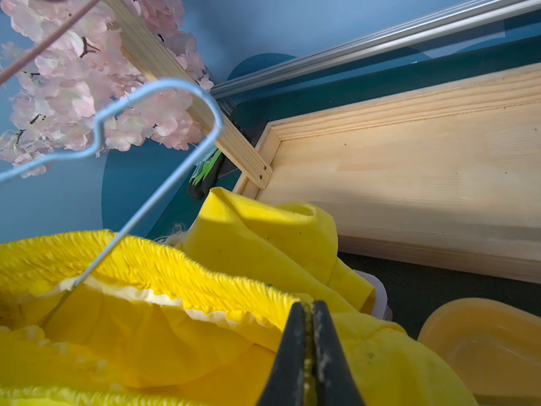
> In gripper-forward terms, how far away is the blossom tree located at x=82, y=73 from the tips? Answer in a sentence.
Counting only the direction the gripper points, the blossom tree located at x=82, y=73 is ahead of the jaw tips by 7.3 inches.
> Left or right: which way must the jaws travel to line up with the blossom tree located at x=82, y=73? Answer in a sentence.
Measured against the claw, the blossom tree located at x=82, y=73 lies left.
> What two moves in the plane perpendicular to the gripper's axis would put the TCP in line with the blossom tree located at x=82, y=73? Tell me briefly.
It's 8.5 inches left and 2.7 inches up.
